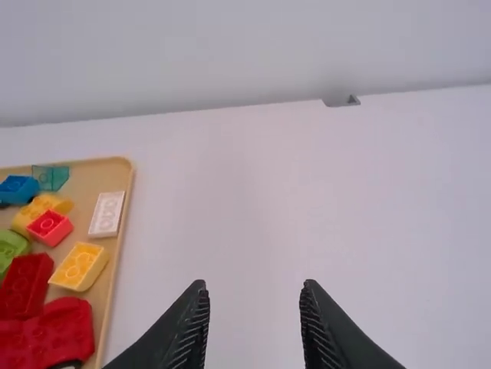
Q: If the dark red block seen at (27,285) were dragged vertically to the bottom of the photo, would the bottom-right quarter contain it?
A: no
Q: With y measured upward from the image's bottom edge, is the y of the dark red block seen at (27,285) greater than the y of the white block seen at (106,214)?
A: no
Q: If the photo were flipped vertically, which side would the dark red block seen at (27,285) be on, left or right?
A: left
